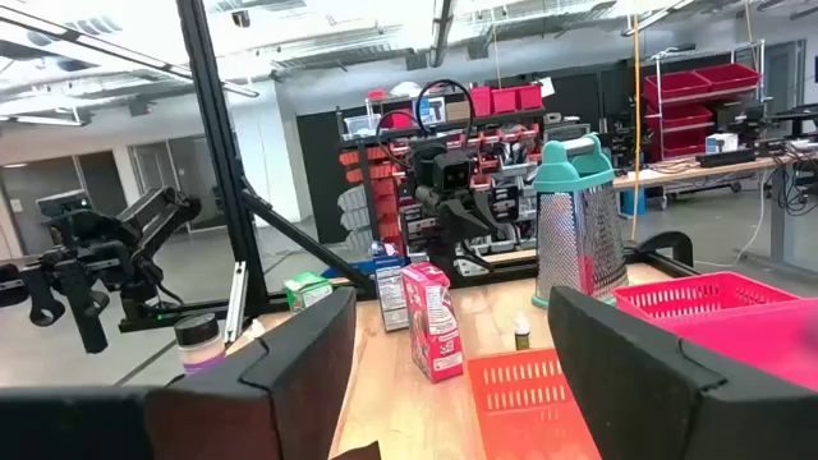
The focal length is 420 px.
Input: What is the longest measurement of the red-lidded box seen at column 432, row 321? I need it in inches.
Output: 5.4 inches
Input: How far would I have to move to get from the orange tray seen at column 529, row 415 to the red-lidded box seen at column 432, row 321 in a straight line? I need it in inches.
Output: 5.3 inches
